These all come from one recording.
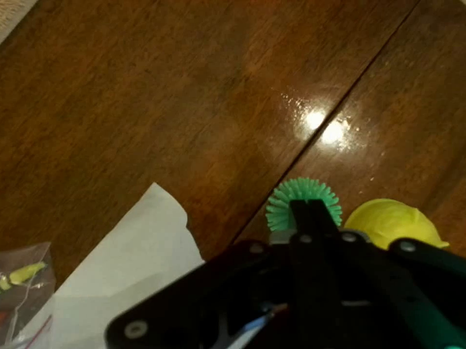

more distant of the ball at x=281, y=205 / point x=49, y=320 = point x=49, y=320
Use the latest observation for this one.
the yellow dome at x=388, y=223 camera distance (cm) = 20.0
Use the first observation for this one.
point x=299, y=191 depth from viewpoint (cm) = 17.6
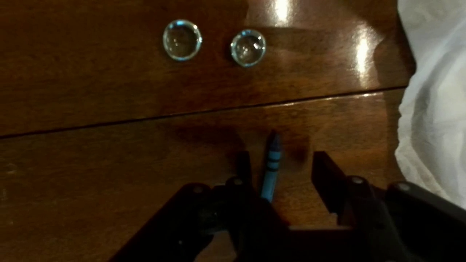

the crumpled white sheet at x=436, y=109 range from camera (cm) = 16.0
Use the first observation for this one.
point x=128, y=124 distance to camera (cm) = 22.7
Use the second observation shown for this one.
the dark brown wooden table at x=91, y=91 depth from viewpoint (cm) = 13.7
